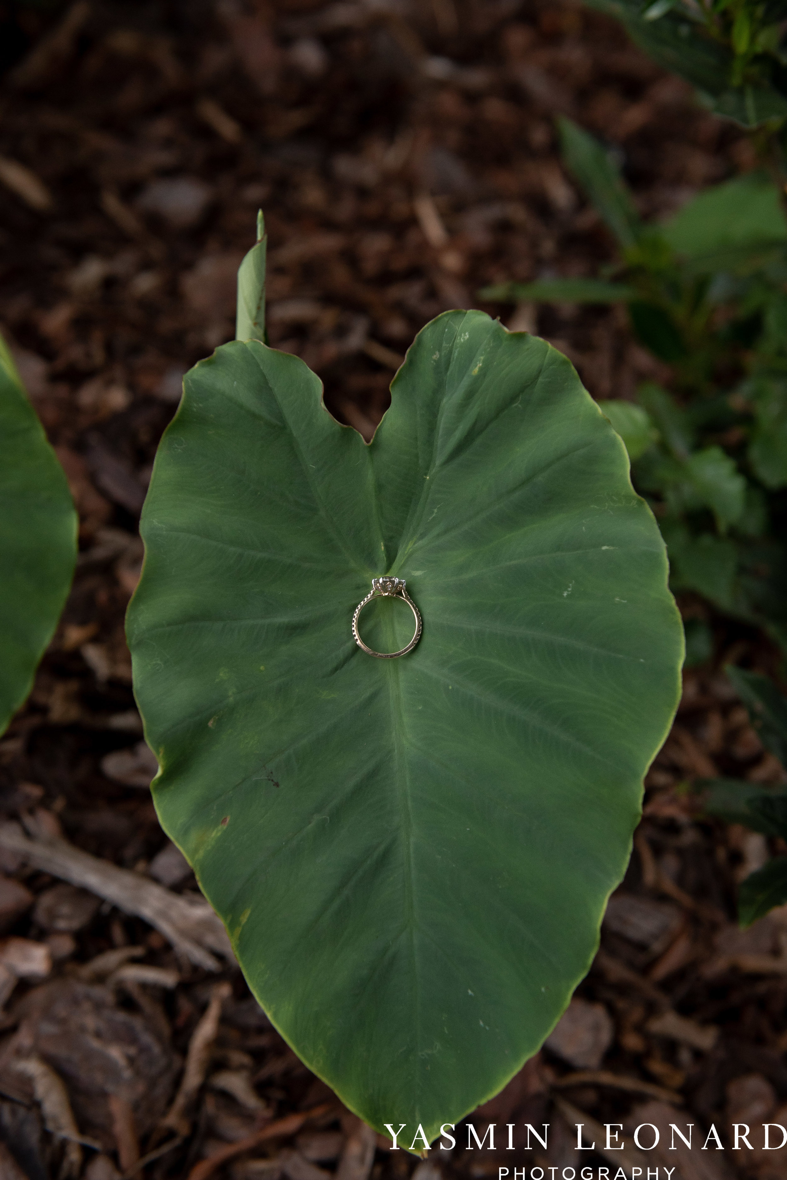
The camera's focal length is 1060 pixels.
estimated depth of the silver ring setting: 31.6 centimeters
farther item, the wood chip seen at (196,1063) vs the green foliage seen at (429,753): the wood chip
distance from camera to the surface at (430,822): 29.6 centimeters
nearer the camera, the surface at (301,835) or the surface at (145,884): the surface at (301,835)
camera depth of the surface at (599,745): 29.0 centimeters
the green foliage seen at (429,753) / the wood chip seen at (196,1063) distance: 16.2 centimeters
